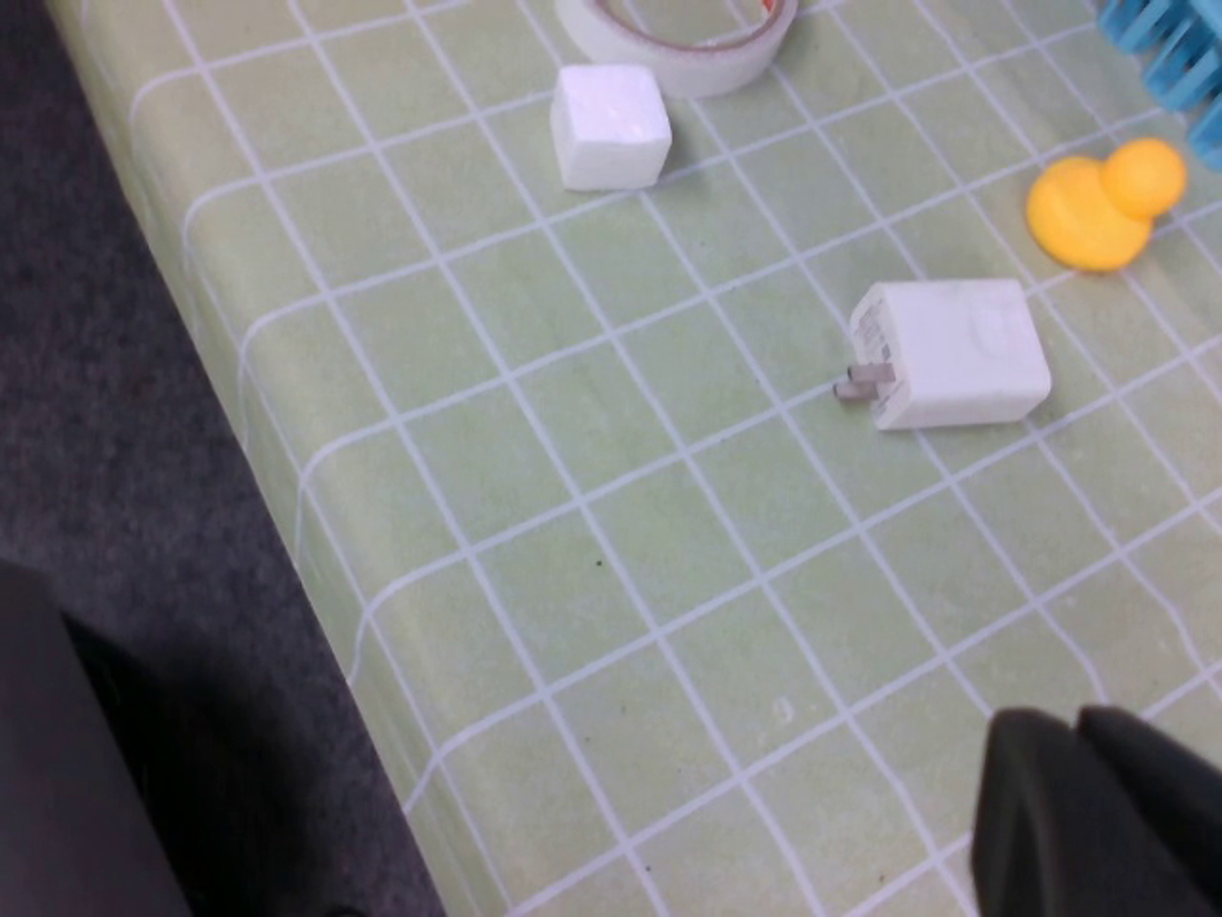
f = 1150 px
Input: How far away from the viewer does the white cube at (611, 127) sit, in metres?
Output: approx. 0.380 metres
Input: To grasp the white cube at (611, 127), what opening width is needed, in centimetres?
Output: approx. 4.0 centimetres
